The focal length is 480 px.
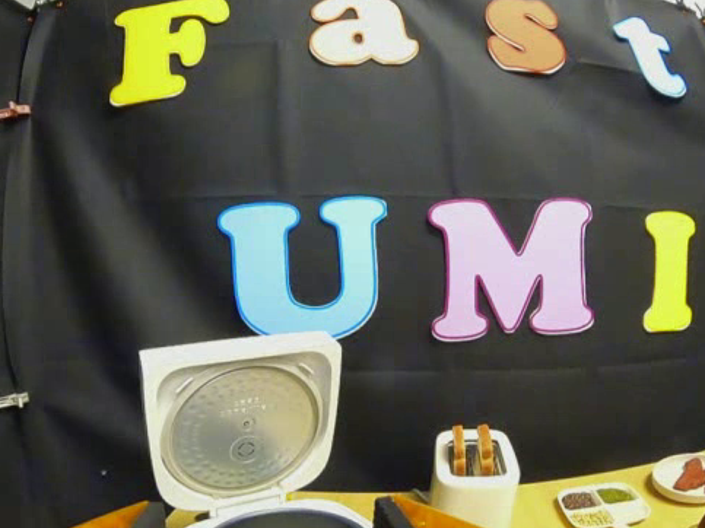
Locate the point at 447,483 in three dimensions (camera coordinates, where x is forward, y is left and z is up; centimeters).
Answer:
(58.5, -14.9, -34.3)

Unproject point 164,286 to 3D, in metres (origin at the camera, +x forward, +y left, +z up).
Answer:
(0.899, 0.384, -0.051)

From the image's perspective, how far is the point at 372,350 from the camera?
35.68 inches

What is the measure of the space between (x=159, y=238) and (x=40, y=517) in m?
0.822

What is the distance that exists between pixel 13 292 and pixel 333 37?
0.967 metres

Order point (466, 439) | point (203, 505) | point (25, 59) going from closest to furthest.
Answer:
point (203, 505) < point (466, 439) < point (25, 59)

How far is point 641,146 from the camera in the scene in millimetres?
920

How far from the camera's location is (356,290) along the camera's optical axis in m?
0.912

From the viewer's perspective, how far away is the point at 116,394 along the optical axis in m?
0.883

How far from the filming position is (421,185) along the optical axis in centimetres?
92.5

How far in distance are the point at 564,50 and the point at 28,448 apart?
164.4cm

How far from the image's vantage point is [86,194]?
0.887 m

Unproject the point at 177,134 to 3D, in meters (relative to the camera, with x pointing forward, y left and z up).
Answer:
(0.916, 0.363, 0.322)

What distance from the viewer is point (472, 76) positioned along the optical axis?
93.0cm

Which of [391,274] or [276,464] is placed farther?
[391,274]

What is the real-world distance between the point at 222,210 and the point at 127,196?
0.219 m

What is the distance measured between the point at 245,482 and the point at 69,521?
726 millimetres

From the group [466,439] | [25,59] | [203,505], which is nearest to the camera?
[203,505]

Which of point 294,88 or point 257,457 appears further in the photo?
point 294,88

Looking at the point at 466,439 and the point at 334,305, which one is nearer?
the point at 466,439

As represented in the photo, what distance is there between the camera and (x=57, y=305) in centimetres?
87.2

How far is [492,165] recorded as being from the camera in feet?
3.021

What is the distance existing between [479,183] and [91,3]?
1102 mm
